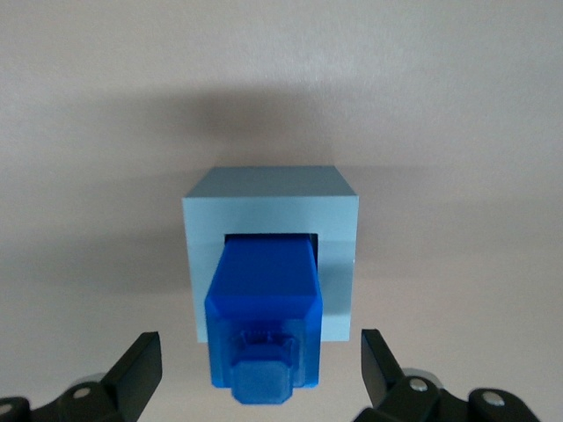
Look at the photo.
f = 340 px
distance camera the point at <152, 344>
0.128 meters
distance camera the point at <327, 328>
0.197 meters
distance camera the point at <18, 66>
0.224 meters
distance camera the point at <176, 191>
0.252 meters
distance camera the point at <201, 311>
0.193 meters
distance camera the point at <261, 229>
0.178 meters
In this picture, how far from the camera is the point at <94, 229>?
0.261 meters
